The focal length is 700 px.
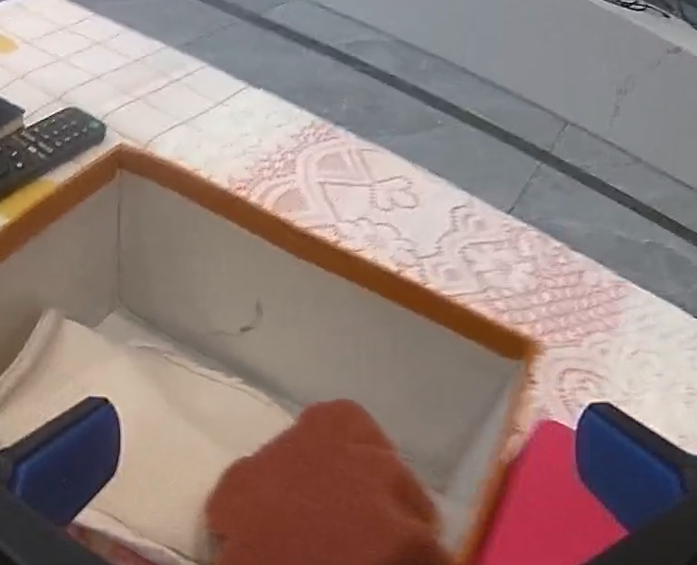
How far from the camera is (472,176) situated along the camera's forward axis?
1.352 metres

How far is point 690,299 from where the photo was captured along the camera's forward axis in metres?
1.238

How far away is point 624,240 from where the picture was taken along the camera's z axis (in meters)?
1.327

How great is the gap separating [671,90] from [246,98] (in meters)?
1.248

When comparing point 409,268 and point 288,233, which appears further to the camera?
point 409,268

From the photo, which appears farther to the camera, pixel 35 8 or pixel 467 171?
pixel 467 171

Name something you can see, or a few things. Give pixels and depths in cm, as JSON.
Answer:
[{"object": "white folded cloth", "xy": [173, 406], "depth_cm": 30.9}, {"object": "orange-rimmed box", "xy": [324, 264], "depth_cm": 30.1}]

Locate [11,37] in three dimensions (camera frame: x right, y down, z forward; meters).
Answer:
(-0.310, -0.220, 0.564)

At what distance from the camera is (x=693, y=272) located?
1305 mm

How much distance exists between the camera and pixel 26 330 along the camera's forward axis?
29.1 cm

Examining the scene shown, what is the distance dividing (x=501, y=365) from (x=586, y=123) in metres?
1.470

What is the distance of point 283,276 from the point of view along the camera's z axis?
1.027ft

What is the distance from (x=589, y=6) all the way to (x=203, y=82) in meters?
1.197

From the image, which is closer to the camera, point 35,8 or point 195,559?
point 195,559

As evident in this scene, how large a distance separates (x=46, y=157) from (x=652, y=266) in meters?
1.155

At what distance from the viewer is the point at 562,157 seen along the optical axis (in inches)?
58.71

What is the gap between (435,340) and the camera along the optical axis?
0.980 feet

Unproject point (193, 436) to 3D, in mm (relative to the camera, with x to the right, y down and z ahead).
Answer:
(-68, 68, 301)
